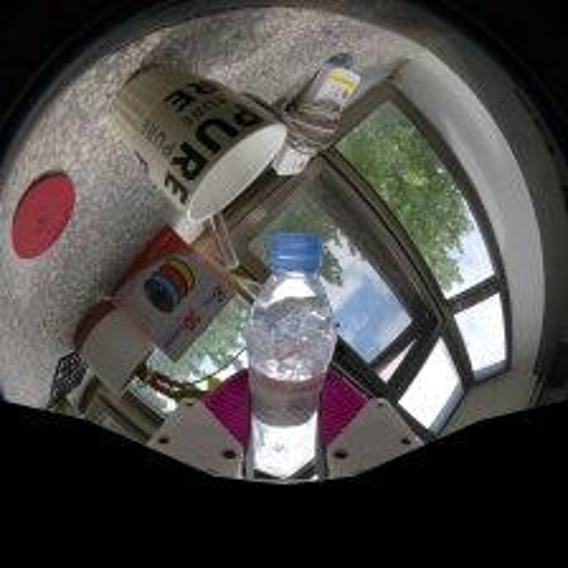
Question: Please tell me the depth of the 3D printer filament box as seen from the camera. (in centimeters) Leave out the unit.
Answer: 40.6

